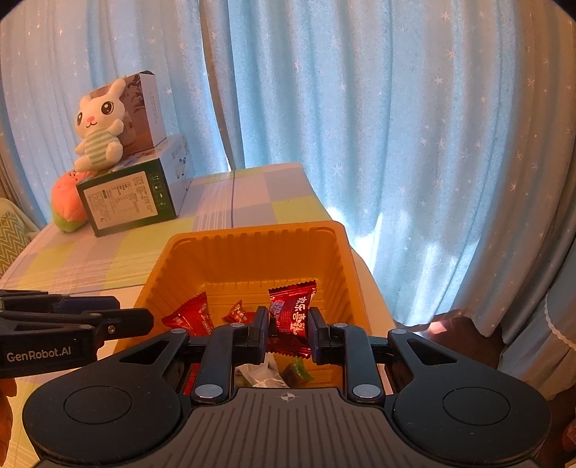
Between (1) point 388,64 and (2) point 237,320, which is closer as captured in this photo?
(2) point 237,320

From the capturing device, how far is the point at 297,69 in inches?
22.22

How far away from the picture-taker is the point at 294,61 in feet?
1.813

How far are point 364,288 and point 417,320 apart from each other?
86.0cm

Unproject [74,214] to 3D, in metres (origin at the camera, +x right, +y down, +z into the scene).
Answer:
(-0.475, -0.078, 0.467)

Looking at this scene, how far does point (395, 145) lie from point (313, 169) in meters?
0.246

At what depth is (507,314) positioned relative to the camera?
34.80 inches

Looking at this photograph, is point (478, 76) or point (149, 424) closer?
point (149, 424)

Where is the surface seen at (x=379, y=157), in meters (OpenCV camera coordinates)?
(0.254, -0.252, 0.684)

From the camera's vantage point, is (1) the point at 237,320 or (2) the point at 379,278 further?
(2) the point at 379,278

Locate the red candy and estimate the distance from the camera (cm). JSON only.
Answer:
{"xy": [292, 313], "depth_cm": 14.3}

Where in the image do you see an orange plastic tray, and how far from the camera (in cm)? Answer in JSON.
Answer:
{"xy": [252, 252], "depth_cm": 32.7}

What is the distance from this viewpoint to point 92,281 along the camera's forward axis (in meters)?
0.367

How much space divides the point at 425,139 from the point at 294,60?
1.343 ft

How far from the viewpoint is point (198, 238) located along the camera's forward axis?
32.1cm

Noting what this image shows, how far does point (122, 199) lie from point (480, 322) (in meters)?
1.386

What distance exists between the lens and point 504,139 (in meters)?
0.542

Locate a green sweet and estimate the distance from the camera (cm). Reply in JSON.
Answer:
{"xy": [297, 373], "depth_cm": 20.2}

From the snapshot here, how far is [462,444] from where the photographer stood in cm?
3.4

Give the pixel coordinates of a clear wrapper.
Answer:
(257, 374)

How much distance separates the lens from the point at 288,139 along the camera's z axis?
2.329 feet
